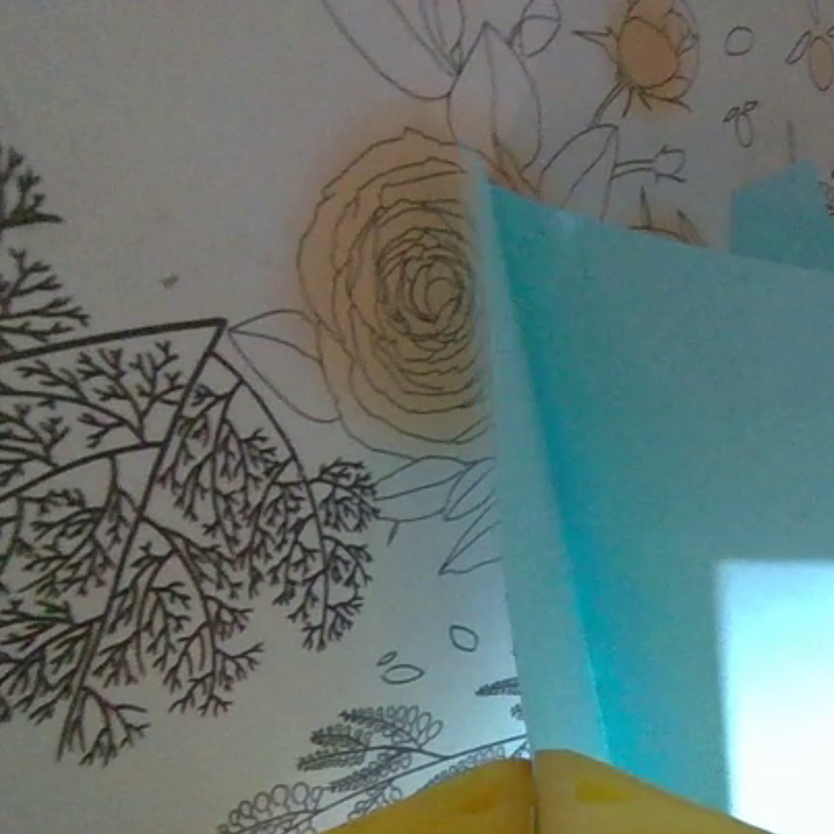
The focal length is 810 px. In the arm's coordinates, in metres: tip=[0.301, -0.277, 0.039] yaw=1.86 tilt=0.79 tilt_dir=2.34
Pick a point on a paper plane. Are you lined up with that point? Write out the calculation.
Paper plane: pixel (803, 414)
Where the gripper would land, going straight down: (426, 736)
Offset right in the image ≈ 0.049 m
Offset up in the image ≈ 0.043 m
Image right, in the arm's axes = (cos(yaw), sin(yaw)) = (cos(1.86), sin(1.86)) = (-0.285, 0.958)
Image up, in the arm's axes = (-sin(yaw), cos(yaw)) = (-0.958, -0.285)
Move = offset right × image right + offset up × image up = 0.049 × (-0.285, 0.958) + 0.043 × (-0.958, -0.285) = (-0.055, 0.035) m
New position = tip + move = (0.301, -0.277) + (-0.055, 0.035) = (0.246, -0.242) m
Length of the move = √((-0.055)² + 0.035²) = 0.065 m
Lined up (within 0.02 m)? 0.065 ≥ 0.02, so no
